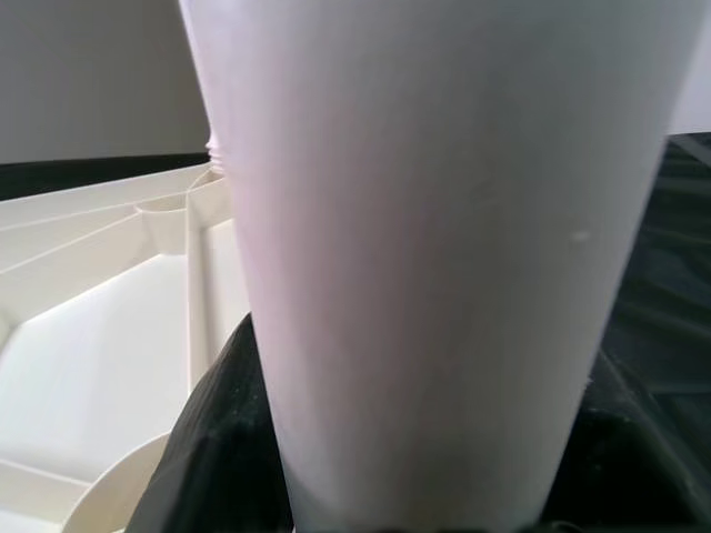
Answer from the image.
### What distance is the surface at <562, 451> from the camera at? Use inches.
2.3

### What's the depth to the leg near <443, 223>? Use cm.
4.7

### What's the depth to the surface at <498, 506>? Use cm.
5.7

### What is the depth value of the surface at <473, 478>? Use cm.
5.5

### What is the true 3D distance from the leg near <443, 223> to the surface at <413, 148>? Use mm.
8

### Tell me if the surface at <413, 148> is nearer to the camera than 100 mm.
Yep.

